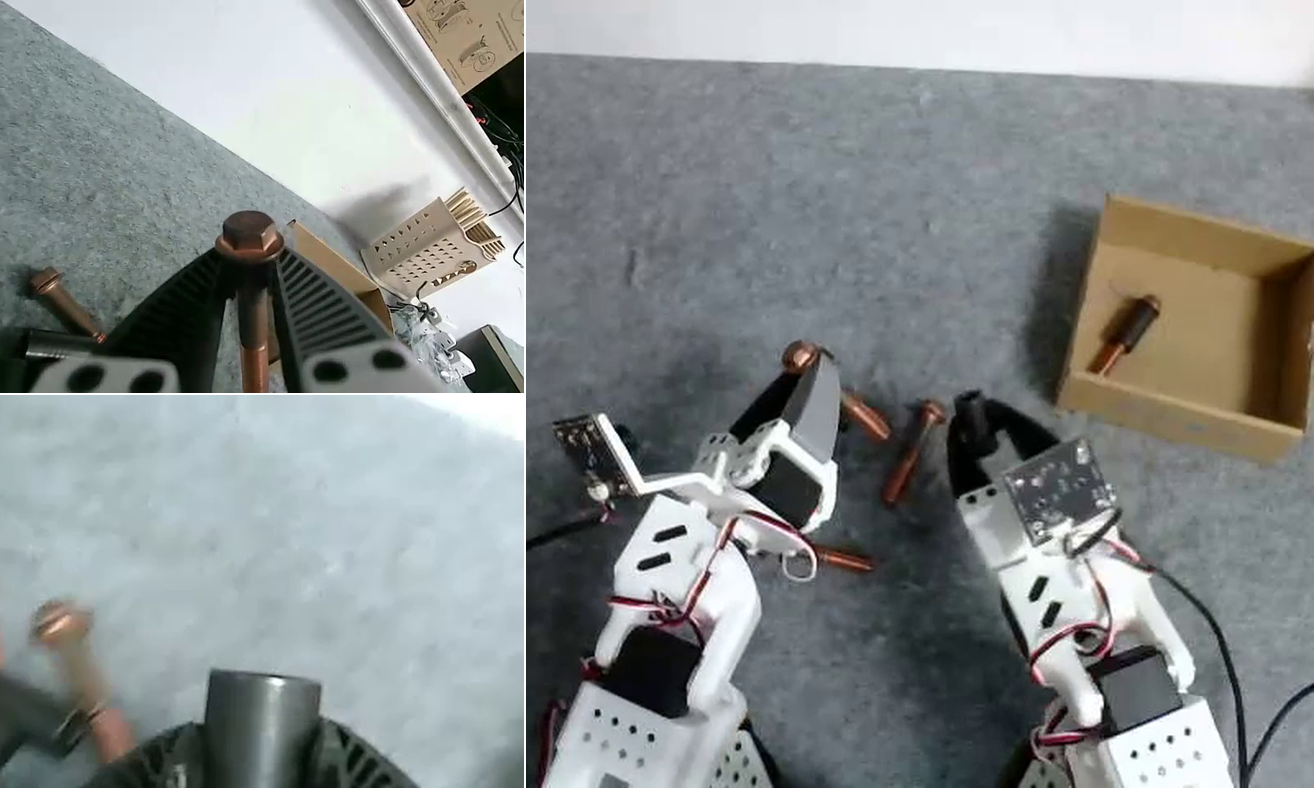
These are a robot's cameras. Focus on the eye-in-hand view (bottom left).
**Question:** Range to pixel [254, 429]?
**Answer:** Maybe 39.3 cm.

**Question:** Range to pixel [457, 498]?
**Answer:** Maybe 37.3 cm.

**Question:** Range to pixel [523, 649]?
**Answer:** Maybe 29.6 cm.

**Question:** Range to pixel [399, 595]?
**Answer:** Maybe 31.0 cm.

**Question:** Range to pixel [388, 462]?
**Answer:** Maybe 38.9 cm.

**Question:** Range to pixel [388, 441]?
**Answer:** Maybe 40.6 cm.

